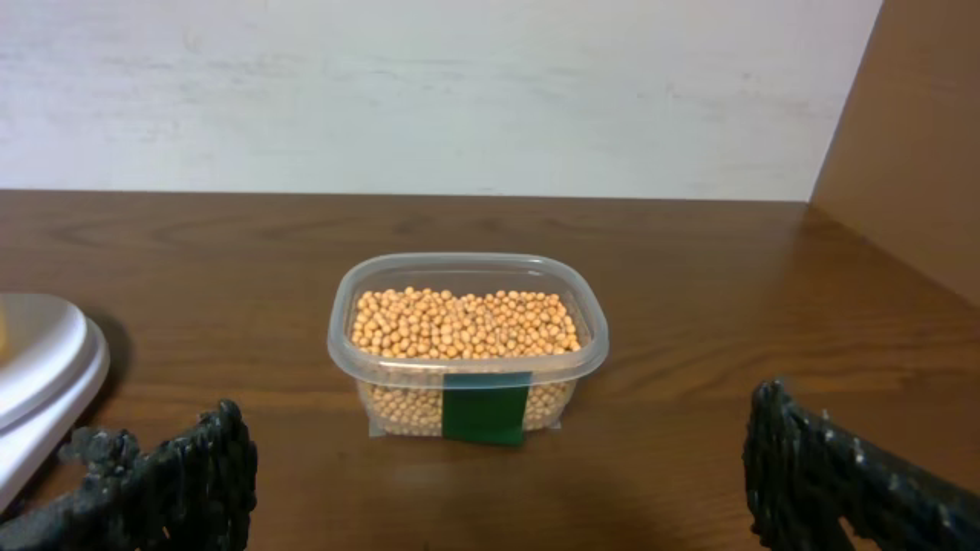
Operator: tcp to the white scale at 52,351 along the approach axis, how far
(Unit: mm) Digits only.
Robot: 170
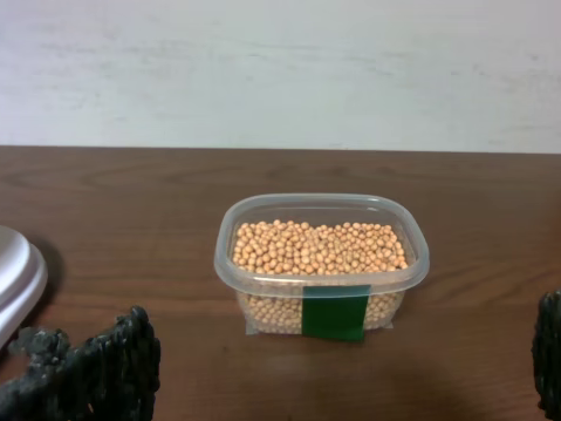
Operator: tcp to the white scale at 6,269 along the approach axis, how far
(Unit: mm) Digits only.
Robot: 170
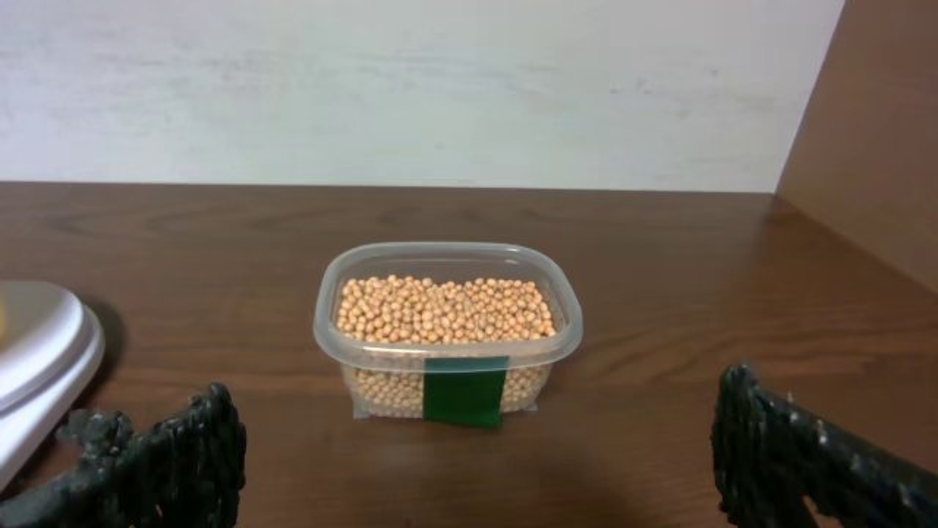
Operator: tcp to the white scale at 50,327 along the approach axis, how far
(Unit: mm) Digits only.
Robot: 178
